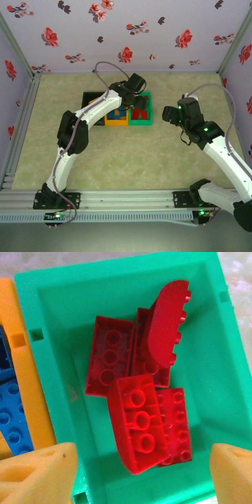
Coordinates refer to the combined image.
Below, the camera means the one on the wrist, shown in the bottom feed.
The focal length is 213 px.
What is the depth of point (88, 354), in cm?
18.7
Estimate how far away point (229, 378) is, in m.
0.139
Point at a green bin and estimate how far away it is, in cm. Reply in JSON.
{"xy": [114, 277], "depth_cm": 12.2}
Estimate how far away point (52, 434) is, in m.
0.112
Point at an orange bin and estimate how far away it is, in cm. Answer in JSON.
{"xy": [28, 380], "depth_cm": 11.1}
